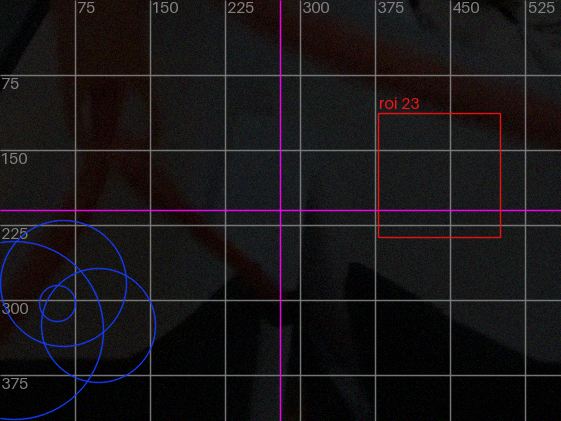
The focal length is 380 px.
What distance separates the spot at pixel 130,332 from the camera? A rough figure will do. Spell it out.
two hundred forty millimetres
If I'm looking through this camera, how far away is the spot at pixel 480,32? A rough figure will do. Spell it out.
two hundred sixty-six millimetres
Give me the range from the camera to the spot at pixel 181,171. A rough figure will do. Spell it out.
two hundred eighty-four millimetres
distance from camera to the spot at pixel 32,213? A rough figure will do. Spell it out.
two hundred seventy-nine millimetres
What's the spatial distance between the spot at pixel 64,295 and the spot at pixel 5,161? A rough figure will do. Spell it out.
one hundred thirty-four millimetres
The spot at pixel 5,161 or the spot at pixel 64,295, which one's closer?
the spot at pixel 64,295
